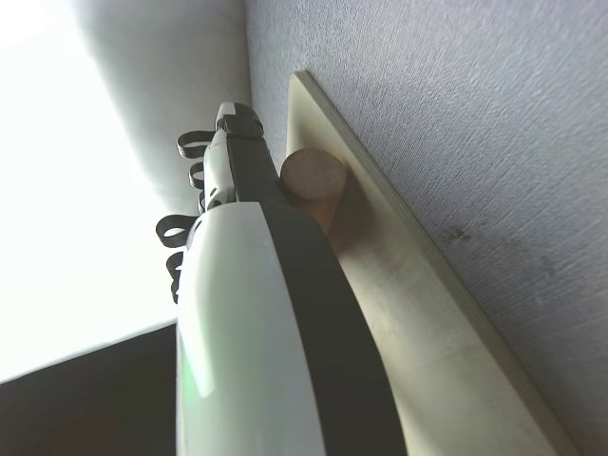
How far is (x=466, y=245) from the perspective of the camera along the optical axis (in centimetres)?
9.1

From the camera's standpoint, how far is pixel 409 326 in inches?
5.02

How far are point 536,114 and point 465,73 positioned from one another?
0.02m

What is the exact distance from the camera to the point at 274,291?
61mm

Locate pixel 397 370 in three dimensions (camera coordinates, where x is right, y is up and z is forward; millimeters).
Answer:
(42, -60, 154)

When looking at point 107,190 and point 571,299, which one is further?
point 107,190

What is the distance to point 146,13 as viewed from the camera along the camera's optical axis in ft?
0.59

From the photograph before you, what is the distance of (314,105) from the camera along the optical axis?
0.442 ft

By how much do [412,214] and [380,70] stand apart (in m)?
0.05

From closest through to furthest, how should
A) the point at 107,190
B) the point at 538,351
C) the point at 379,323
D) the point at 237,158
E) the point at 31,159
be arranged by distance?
the point at 538,351 → the point at 237,158 → the point at 379,323 → the point at 31,159 → the point at 107,190

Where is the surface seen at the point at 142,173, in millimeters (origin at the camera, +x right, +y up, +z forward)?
(-159, 73, 272)

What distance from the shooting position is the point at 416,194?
0.10m

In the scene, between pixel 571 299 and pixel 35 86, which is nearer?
pixel 571 299

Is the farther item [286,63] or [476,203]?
[286,63]

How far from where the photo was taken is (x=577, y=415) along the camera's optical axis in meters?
0.08

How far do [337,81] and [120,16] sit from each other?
158mm

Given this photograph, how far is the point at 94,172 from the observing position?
254mm

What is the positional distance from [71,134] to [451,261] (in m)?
0.28

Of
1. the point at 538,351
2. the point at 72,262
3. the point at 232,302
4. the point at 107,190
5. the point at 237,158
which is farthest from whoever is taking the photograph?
the point at 72,262

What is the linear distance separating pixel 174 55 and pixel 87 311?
1.254 feet

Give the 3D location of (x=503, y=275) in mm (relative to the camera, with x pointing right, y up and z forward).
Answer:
(53, -6, 83)

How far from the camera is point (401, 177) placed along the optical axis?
0.11 m

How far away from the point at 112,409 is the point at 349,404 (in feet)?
2.04
